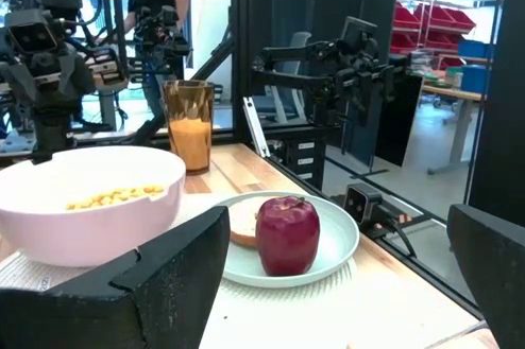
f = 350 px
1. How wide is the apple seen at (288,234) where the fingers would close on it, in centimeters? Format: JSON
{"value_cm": 6.3}
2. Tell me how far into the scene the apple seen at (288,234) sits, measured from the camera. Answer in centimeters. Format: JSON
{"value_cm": 32.5}
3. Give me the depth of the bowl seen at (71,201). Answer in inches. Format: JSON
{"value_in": 16.4}
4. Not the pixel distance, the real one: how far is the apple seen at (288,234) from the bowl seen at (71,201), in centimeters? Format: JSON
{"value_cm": 28.6}
